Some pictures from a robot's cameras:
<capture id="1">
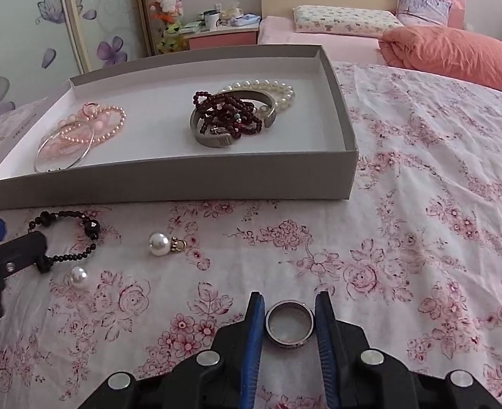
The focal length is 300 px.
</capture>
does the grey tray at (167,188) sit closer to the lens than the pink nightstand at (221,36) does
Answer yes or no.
yes
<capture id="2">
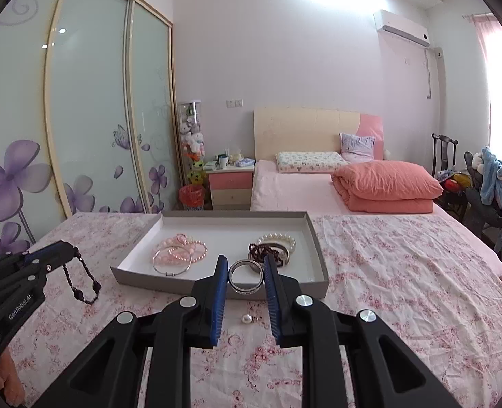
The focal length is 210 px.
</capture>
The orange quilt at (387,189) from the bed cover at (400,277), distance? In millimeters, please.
938 mm
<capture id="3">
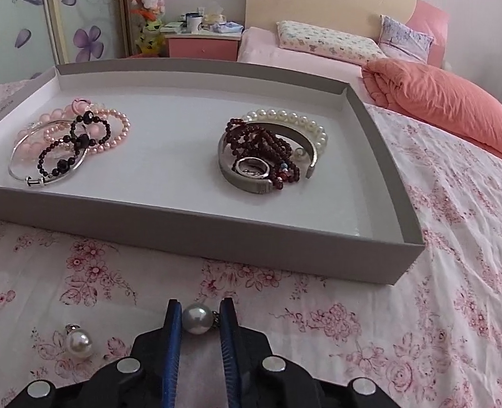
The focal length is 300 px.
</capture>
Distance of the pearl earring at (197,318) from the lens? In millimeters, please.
111 mm
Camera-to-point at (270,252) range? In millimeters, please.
131 mm
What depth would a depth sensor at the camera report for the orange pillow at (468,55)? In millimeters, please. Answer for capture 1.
747 mm
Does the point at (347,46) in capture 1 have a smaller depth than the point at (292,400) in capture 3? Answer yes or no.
no
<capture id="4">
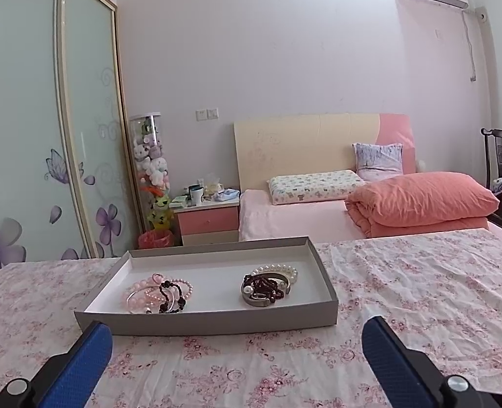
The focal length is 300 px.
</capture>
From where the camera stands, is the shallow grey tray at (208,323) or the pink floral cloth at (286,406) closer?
the pink floral cloth
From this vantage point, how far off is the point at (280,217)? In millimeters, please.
1684 mm
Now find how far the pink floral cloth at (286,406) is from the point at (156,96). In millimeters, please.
2413 mm
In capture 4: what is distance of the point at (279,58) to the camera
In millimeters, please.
2182 mm
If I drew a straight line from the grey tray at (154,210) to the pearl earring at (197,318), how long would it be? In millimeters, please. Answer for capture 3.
48 mm
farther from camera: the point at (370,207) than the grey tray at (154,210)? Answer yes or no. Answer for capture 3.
yes
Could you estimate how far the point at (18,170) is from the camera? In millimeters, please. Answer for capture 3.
172 mm
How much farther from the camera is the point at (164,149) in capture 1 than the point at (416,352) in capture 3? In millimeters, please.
98 mm
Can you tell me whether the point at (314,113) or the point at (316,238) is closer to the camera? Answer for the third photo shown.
the point at (316,238)
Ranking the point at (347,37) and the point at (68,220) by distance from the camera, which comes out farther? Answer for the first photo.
the point at (347,37)
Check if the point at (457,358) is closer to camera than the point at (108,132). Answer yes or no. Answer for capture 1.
yes
